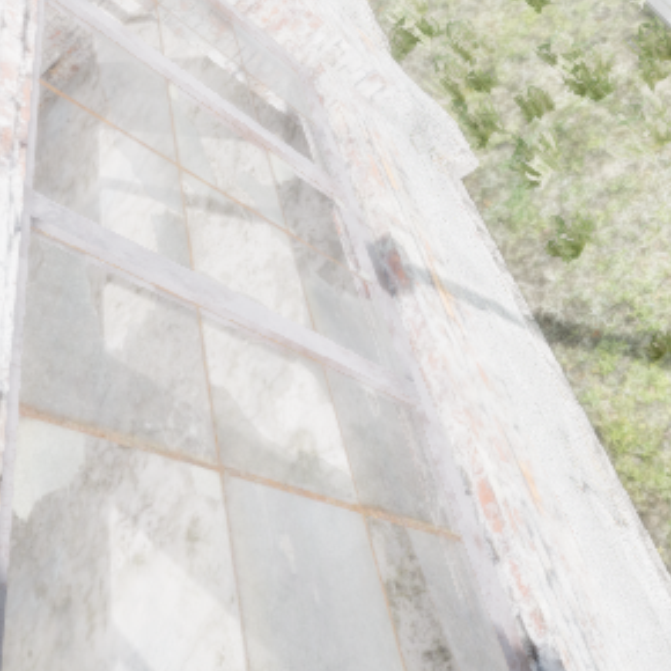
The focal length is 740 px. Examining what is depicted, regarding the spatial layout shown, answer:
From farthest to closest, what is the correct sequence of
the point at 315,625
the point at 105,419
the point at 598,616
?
1. the point at 105,419
2. the point at 315,625
3. the point at 598,616

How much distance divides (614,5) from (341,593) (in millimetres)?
4821

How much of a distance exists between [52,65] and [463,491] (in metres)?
8.40

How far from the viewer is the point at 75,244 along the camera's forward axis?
83.0 inches

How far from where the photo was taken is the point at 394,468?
4.41 m

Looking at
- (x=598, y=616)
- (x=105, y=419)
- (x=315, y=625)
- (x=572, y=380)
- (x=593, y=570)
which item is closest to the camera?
(x=598, y=616)

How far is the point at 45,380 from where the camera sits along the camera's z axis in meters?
7.10

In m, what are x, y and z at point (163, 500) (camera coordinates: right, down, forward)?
(-1.25, 1.12, 5.52)

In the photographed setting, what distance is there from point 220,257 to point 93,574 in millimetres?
2510

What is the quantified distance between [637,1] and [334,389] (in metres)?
3.71

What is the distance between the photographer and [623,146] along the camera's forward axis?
17.0 ft

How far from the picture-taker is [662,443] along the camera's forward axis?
15.6 ft

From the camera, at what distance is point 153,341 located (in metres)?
6.20

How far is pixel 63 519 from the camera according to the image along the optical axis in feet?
20.3

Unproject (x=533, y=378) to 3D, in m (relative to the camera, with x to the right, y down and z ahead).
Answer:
(1.14, 0.20, 4.61)

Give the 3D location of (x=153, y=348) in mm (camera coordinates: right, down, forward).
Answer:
(-1522, 71, 6173)

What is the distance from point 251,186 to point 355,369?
336 cm

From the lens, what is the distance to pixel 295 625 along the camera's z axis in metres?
4.52

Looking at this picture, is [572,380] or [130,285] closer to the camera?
[572,380]

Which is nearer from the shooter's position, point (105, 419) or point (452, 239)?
point (452, 239)

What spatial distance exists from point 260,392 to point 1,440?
3.80 metres

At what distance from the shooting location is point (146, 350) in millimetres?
6223
